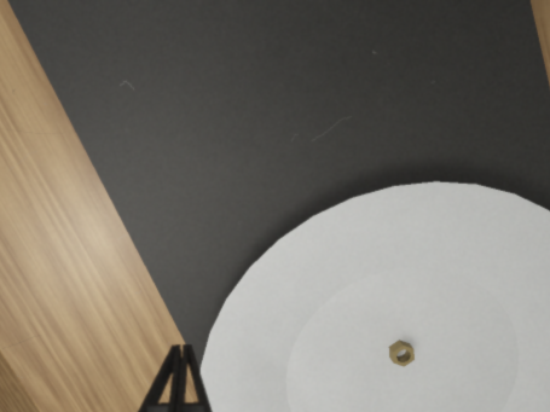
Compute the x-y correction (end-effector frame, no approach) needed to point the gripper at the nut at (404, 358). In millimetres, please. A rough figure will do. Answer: 126 mm right, then 81 mm down
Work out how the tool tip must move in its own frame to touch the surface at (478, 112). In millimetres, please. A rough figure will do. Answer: 154 mm right, then 64 mm up, then 129 mm forward
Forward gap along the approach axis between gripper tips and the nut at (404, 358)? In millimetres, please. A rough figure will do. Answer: Roughly 120 mm
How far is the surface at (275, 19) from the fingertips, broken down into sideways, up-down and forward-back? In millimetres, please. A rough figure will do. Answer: 43 mm right, then 110 mm up, then 128 mm forward
